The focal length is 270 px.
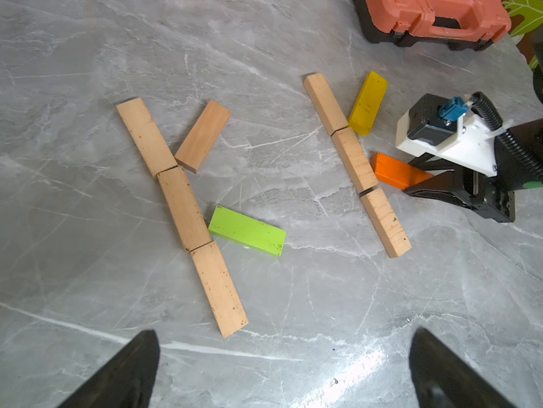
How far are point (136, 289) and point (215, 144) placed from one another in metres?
0.151

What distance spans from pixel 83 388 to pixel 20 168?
252mm

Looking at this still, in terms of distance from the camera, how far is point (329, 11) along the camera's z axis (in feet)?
1.305

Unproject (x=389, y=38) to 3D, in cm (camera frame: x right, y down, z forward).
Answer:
(18.1, -23.7, 39.8)

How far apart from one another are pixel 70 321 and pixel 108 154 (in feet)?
0.450

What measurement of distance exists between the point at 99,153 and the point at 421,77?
1.491 feet

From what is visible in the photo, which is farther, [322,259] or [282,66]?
[282,66]

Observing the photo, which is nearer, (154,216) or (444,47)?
(154,216)

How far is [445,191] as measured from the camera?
0.279 metres

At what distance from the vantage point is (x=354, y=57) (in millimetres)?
387

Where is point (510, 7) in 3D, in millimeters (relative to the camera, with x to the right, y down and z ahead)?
(529, -407, 560)

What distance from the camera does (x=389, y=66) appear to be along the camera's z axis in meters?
0.402

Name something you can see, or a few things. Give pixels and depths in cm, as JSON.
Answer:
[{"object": "slanted wood plank", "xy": [203, 137], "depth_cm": 28.1}, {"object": "yellow block", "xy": [367, 103], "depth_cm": 35.2}, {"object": "green block", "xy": [246, 229], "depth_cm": 26.8}]

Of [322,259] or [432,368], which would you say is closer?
[432,368]

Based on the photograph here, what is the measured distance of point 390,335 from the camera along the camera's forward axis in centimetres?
29.4

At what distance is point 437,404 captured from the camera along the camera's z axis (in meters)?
0.082

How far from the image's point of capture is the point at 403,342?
0.969 feet

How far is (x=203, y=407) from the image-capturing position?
0.235 meters
